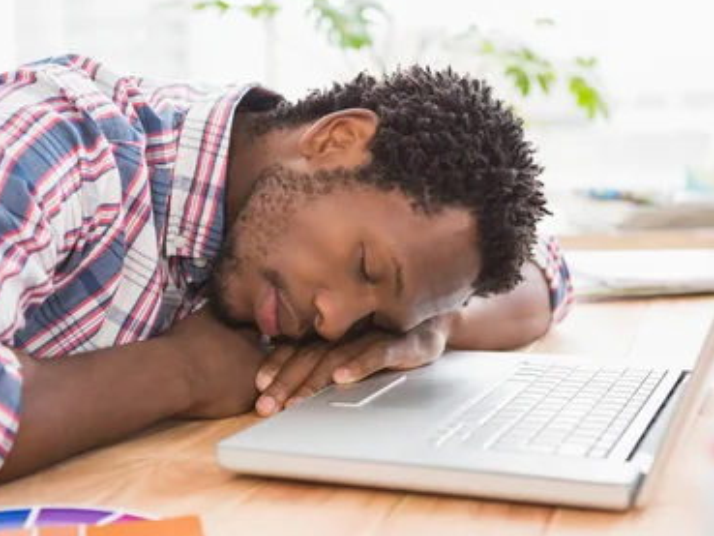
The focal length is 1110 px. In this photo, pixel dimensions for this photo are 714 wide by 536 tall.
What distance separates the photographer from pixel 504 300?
1.27 meters

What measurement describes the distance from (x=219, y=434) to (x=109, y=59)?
1.56 meters

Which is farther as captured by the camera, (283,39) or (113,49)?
(283,39)

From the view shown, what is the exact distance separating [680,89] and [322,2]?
1.07 metres

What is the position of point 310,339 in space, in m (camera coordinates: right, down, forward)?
(-0.05, 0.07, 1.07)

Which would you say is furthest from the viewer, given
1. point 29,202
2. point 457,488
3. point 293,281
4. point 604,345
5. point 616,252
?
point 616,252

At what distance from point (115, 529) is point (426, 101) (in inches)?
24.5

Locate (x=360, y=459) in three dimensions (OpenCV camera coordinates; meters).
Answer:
(0.00, 0.12, 0.71)

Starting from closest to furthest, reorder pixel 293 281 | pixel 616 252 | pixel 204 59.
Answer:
pixel 293 281
pixel 616 252
pixel 204 59

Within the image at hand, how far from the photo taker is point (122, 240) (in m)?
1.02

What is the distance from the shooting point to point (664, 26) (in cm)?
285

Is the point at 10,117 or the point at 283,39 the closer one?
the point at 10,117

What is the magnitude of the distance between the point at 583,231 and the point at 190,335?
59.5 inches

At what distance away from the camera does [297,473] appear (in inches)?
28.8

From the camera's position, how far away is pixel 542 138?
2932mm

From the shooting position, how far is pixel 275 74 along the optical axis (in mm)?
3048

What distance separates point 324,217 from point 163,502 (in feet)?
1.26

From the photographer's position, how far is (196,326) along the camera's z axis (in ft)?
3.31

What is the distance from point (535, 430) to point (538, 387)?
16 centimetres

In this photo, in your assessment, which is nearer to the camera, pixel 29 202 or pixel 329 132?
pixel 29 202

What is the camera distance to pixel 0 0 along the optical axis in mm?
1903

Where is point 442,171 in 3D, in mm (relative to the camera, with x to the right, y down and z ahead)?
(79, -90, 1030)

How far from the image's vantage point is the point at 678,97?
2847 millimetres
